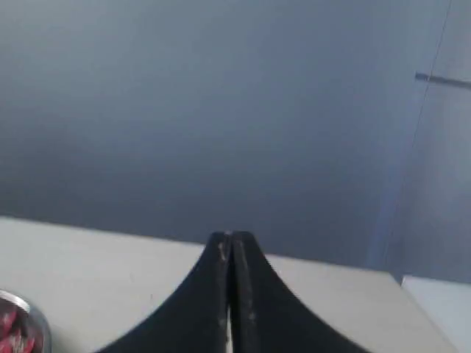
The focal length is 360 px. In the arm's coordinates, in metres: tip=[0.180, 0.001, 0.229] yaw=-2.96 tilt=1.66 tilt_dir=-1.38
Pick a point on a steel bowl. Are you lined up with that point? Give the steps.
Steel bowl: pixel (33, 323)
Where the gripper would land if lowered vertically: below the picture
Gap right in the picture ≈ -0.184 m
Gap up in the picture ≈ 0.233 m
Picture right, in the arm's axes = (cos(yaw), sin(yaw)) = (cos(-2.96), sin(-2.96)) = (-0.984, -0.181)
Picture up, in the arm's axes = (-sin(yaw), cos(yaw)) = (0.181, -0.984)
Move = gap right × picture right + gap up × picture up = -0.184 × (-0.984, -0.181) + 0.233 × (0.181, -0.984) = (0.223, -0.196) m
Target = tip + move = (0.180, 0.001) + (0.223, -0.196) = (0.403, -0.195) m
Distance to move = √(0.223² + (-0.196)²) = 0.297 m
Lined up (within 0.02 m)? 0.297 ≥ 0.02, so no
